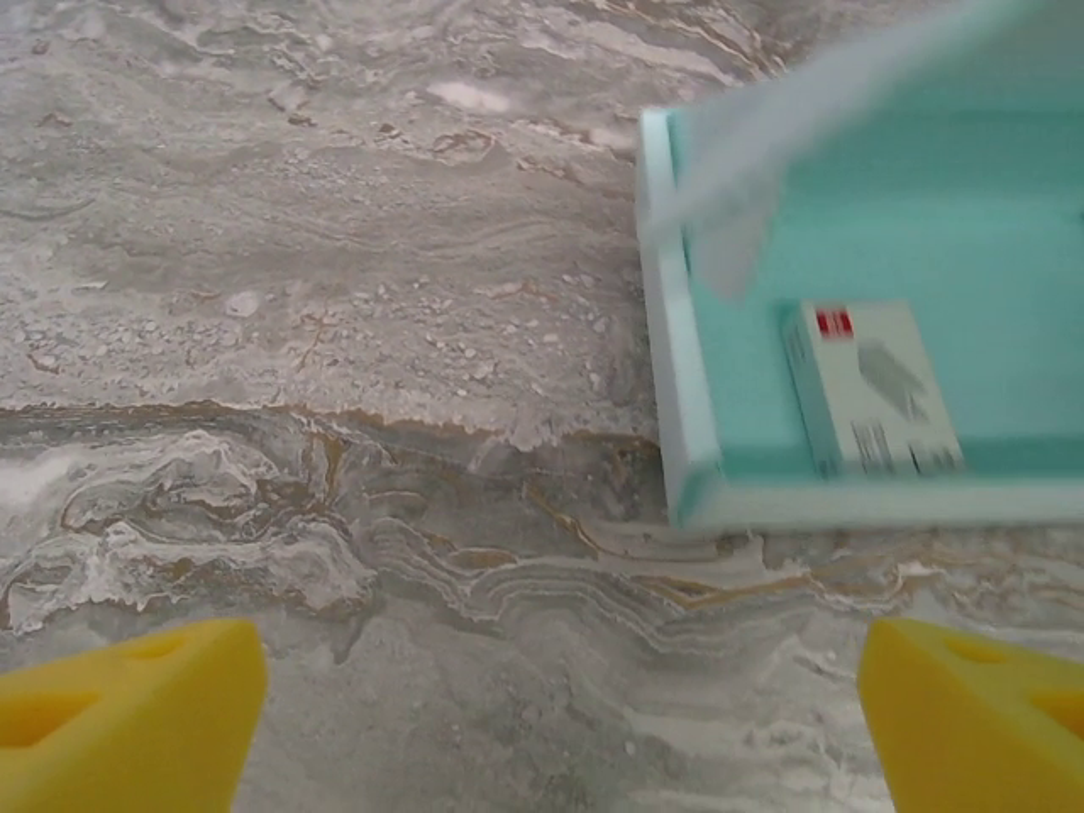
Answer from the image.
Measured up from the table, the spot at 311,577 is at 0 cm.
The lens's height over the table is 17 cm.
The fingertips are 7 cm off the table.
